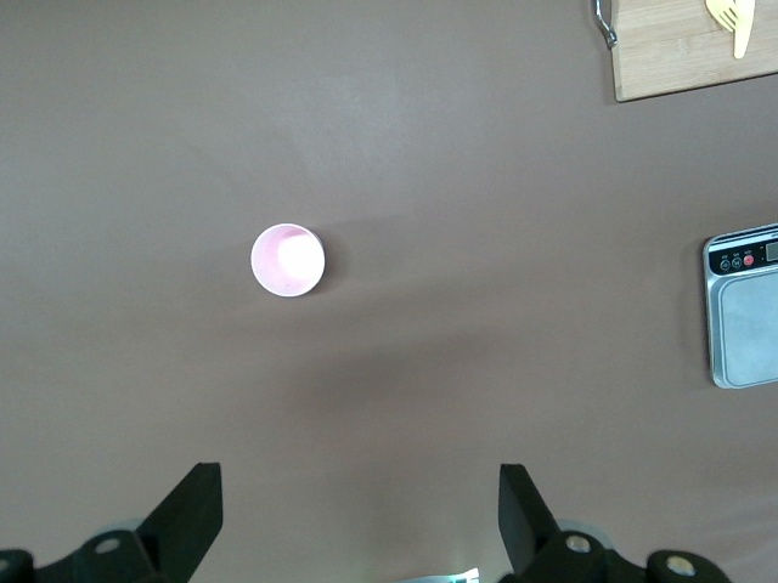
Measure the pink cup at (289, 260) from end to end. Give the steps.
Physical size ≈ 8.5 cm
Opposite edges: (251, 260), (325, 260)
Size in the image = 325 - 251 = 74 px
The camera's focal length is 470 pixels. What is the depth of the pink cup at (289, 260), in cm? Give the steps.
Distance from the camera = focal length * physical size / size in the image = 470 * 8.5 / 74 = 54.0 cm
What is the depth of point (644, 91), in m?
0.547
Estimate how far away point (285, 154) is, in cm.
54.5
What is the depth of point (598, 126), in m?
0.552
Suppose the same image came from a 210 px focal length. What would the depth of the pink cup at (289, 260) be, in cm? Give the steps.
Distance from the camera = focal length * physical size / size in the image = 210 * 8.5 / 74 = 24.1 cm
